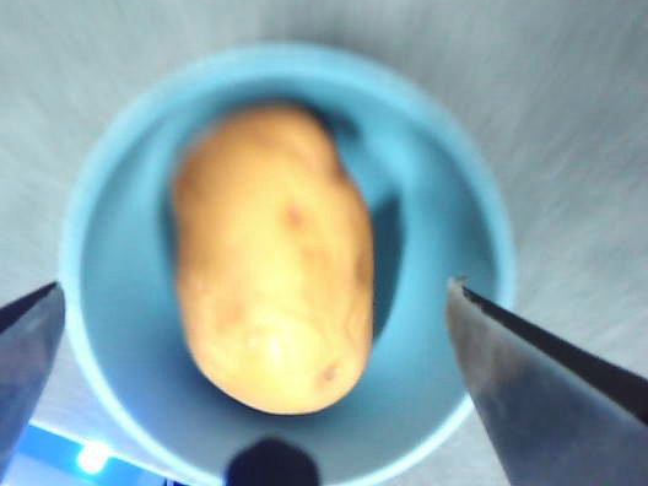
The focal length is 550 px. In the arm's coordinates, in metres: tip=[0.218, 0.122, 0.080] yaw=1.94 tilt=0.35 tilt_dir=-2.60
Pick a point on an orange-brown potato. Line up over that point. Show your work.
Orange-brown potato: at (275, 254)
Where the gripper would land: (267, 287)
Offset right in the image: about 0.001 m
Offset up in the image: about 0.009 m
Image right, in the arm's axes = (cos(yaw), sin(yaw)) = (cos(1.94), sin(1.94)) = (-0.361, 0.933)
Image up, in the arm's axes = (-sin(yaw), cos(yaw)) = (-0.933, -0.361)
Move = offset right * image right + offset up * image up = 0.001 * (-0.361, 0.933) + 0.009 * (-0.933, -0.361) = (-0.009, -0.002) m
New position = tip + move = (0.218, 0.122) + (-0.009, -0.002) = (0.209, 0.120) m
Distance to move = sqrt((-0.009)^2 + (-0.002)^2) = 0.009 m
Lined up before moving (within 0.02 m)? 0.009 < 0.02, so yes
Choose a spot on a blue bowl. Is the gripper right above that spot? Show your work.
Blue bowl: at (114, 216)
Where the gripper would land: (267, 287)
Offset right in the image: about -0.049 m
Offset up in the image: about 0.017 m
Image right, in the arm's axes = (cos(yaw), sin(yaw)) = (cos(1.94), sin(1.94)) = (-0.361, 0.933)
Image up, in the arm's axes = (-sin(yaw), cos(yaw)) = (-0.933, -0.361)
Move = offset right * image right + offset up * image up = -0.049 * (-0.361, 0.933) + 0.017 * (-0.933, -0.361) = (0.002, -0.052) m
New position = tip + move = (0.218, 0.122) + (0.002, -0.052) = (0.220, 0.070) m
Distance to move = sqrt(0.002^2 + (-0.052)^2) = 0.052 m
Lined up (within 0.02 m)? 0.052 >= 0.02, so no
